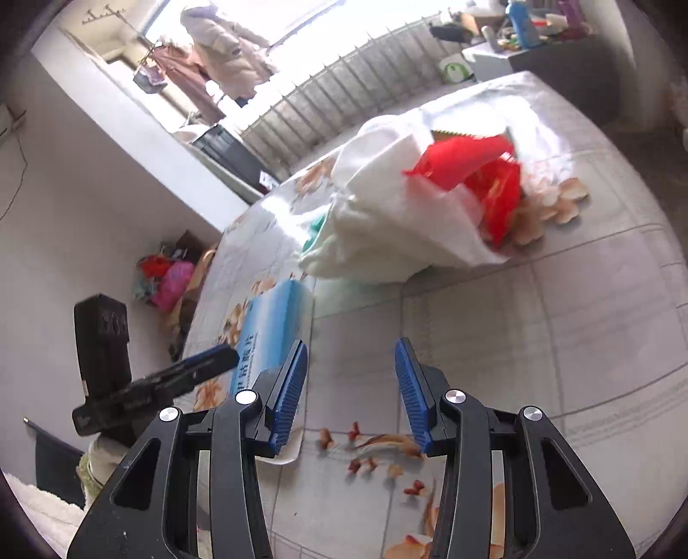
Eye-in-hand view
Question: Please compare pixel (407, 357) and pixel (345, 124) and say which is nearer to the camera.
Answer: Pixel (407, 357).

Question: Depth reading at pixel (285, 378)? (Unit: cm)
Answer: Approx. 9.3 cm.

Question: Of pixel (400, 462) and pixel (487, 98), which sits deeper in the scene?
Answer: Pixel (487, 98).

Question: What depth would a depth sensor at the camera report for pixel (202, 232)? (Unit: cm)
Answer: Approx. 116.9 cm.

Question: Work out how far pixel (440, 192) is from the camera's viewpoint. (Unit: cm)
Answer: Approx. 16.6 cm.

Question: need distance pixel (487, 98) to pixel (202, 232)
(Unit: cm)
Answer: Approx. 130.0 cm.

